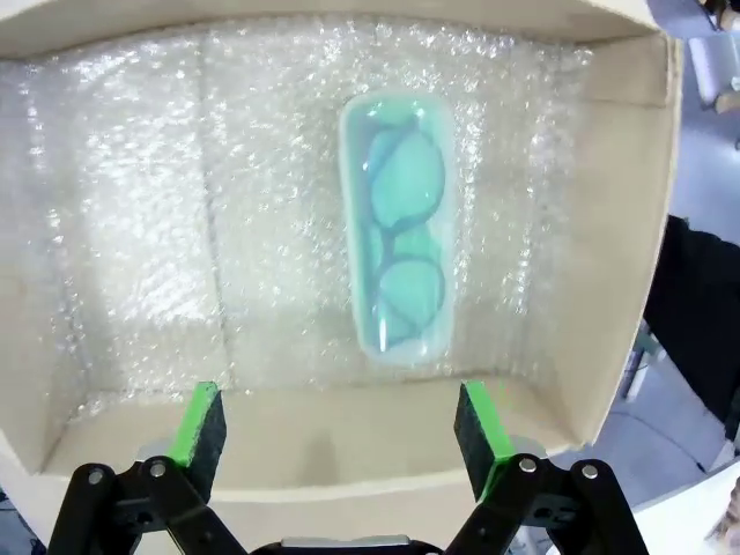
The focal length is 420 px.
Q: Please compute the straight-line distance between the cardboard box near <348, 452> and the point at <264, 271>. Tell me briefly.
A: Just about 12.3 cm.
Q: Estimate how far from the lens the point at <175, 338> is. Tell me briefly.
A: Around 26.2 cm.
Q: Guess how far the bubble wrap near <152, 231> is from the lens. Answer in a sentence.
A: The bubble wrap near <152, 231> sits about 23.2 cm away.
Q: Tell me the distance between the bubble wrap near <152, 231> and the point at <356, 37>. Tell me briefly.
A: Close to 16.7 cm.
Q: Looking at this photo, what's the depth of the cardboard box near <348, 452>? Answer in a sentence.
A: That's 24.0 cm.
